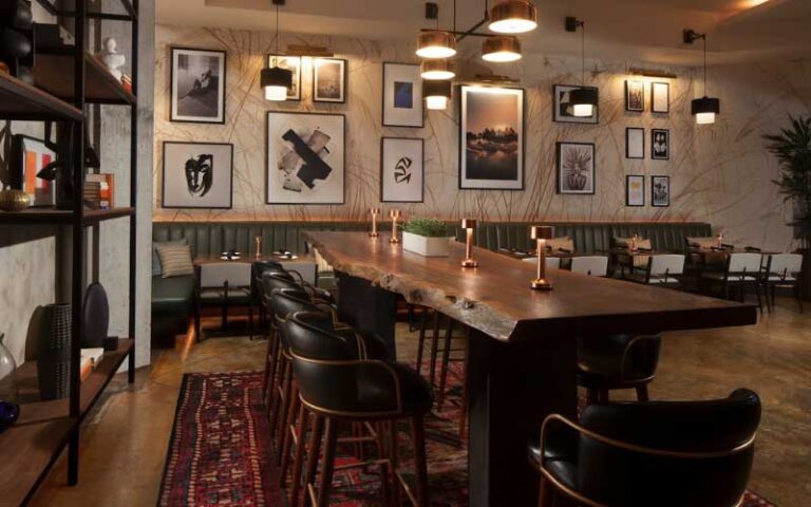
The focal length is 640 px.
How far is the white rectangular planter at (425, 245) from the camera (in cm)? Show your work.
Edges: (401, 242), (449, 248)
Physical span ≈ 25.6 cm
Span in pixels = √((449 - 401)² + (248 - 242)²) = 48 px
Distance = focal length · physical span / span in pixels = 640 · 25.6 / 48 = 341.3 cm
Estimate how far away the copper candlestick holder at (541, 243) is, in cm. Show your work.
Edges: (541, 225), (541, 290)
Physical span ≈ 22.5 cm
Span in pixels = 290 - 225 = 65 px
Distance = focal length · physical span / span in pixels = 640 · 22.5 / 65 = 221.5 cm
